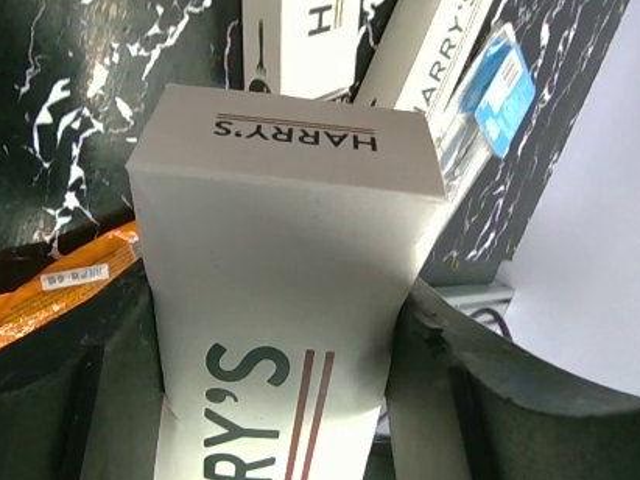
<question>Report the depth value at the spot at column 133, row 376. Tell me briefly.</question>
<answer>Roughly 10.5 centimeters from the viewpoint.</answer>
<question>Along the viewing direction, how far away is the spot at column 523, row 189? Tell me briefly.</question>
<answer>Roughly 69.0 centimeters.</answer>
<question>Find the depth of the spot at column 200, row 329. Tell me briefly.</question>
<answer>Maybe 11.6 centimeters.</answer>
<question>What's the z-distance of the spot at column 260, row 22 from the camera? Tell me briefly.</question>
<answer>It's 28.8 centimeters away.</answer>
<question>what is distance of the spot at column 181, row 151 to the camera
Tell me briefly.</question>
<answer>Around 9.9 centimeters.</answer>
